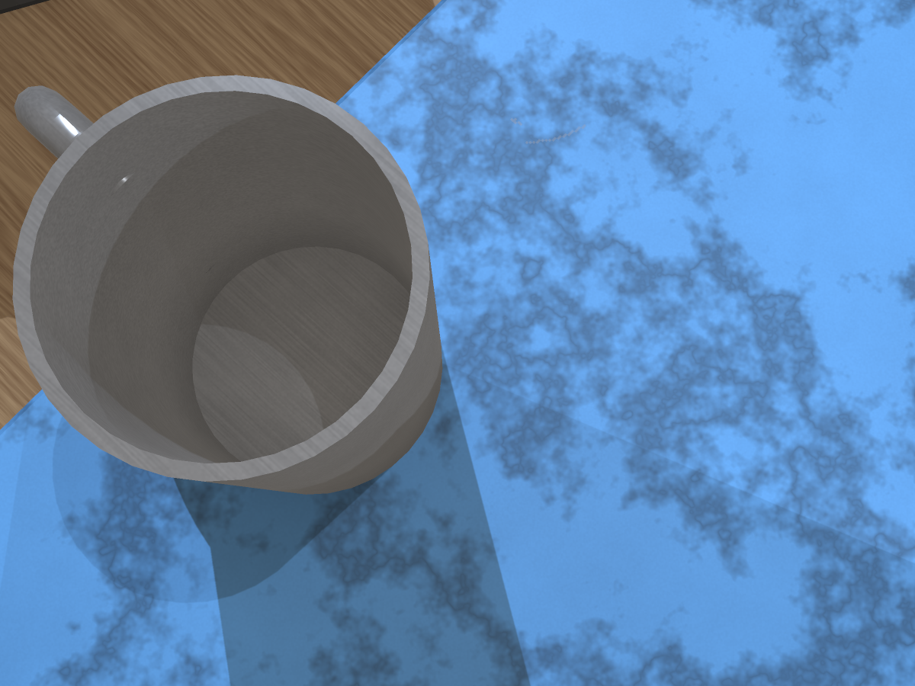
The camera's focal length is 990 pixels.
- camera range to the mug seen at (229, 286) (millimeters): 279
- the spot at pixel (749, 515)-the spot at pixel (267, 105) closer to camera: spot at pixel (267, 105)
- the spot at pixel (102, 443) vs the spot at pixel (242, 351) closest: spot at pixel (102, 443)
- the mug seen at (229, 286)–the spot at pixel (749, 515) distance (millimeters): 158
- closer one (the spot at pixel (634, 32), the spot at pixel (175, 424)): spot at pixel (175, 424)
